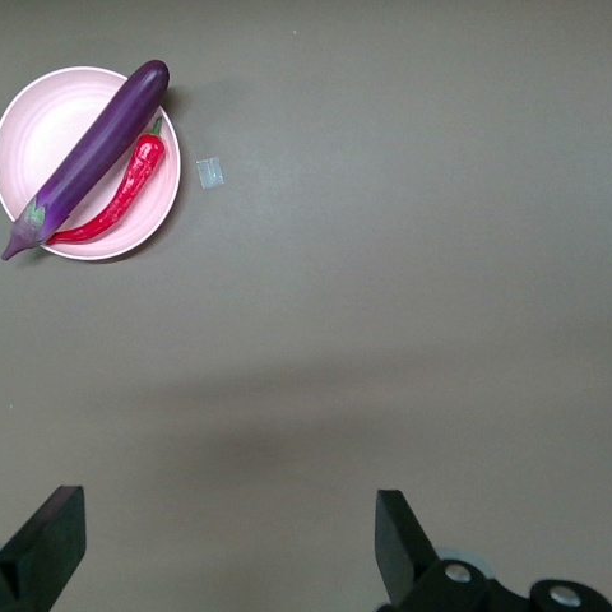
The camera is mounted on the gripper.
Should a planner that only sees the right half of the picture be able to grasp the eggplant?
No
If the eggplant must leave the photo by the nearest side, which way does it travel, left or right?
Left
